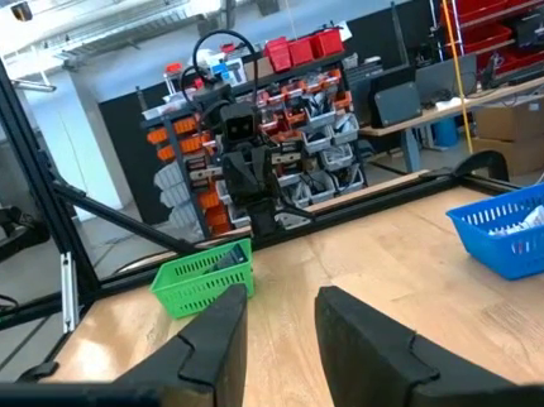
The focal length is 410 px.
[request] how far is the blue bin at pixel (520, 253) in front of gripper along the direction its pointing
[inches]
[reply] 10.9 inches
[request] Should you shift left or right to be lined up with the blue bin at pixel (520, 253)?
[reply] right
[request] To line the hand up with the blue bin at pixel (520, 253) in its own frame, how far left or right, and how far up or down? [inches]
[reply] right by 10.6 inches, then down by 4.3 inches
